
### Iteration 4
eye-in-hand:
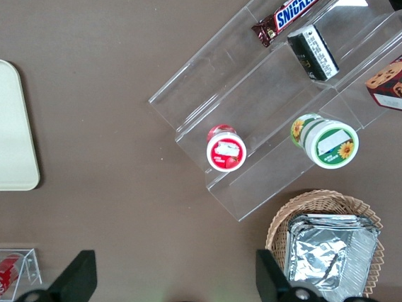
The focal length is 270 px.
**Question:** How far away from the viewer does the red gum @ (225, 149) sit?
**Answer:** 377 millimeters


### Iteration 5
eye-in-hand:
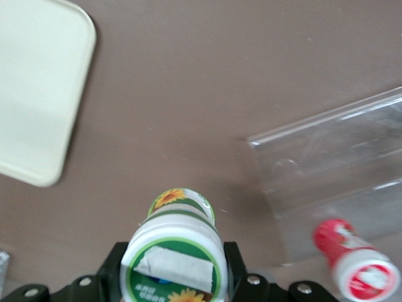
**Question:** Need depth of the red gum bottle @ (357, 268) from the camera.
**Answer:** 268 millimeters

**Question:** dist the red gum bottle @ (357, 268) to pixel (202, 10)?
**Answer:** 348 millimeters

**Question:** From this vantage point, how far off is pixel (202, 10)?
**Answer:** 360 millimeters

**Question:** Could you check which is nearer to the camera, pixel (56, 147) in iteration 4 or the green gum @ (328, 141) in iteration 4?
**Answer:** the green gum @ (328, 141) in iteration 4


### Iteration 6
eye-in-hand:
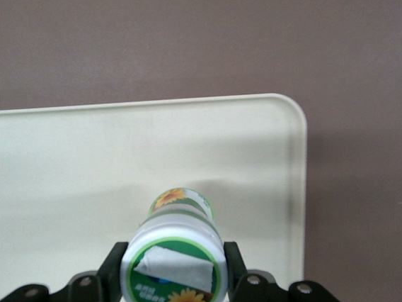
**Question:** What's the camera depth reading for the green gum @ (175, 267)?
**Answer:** 130 millimeters


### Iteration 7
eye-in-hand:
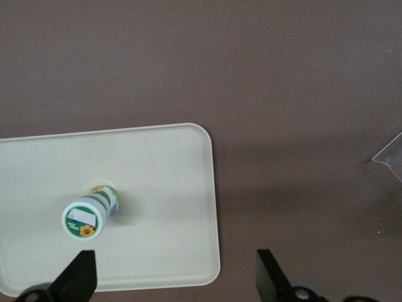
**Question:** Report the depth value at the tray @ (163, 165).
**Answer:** 421 millimeters

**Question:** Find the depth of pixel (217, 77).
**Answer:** 403 millimeters

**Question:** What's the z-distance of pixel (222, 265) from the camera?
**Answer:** 451 millimeters

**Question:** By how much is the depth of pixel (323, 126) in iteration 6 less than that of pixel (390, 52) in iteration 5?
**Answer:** 102 millimeters

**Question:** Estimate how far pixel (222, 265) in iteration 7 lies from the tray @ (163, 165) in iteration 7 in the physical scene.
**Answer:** 195 millimeters

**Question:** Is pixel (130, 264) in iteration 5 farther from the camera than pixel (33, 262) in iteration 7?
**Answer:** no

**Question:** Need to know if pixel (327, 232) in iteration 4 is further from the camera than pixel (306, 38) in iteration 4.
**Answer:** yes

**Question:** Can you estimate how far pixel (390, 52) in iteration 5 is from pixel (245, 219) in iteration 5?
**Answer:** 315 millimeters

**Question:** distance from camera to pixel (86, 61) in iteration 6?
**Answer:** 263 millimeters

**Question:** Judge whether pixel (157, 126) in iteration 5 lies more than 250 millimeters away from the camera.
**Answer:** yes

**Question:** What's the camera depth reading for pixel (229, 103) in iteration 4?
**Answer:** 530 millimeters

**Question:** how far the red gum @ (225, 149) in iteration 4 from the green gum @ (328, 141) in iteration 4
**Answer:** 128 millimeters

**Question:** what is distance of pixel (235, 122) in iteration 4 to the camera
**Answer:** 540 millimeters

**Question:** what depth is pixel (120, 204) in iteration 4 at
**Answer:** 592 millimeters

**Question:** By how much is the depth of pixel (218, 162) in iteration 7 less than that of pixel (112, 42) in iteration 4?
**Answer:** 77 millimeters

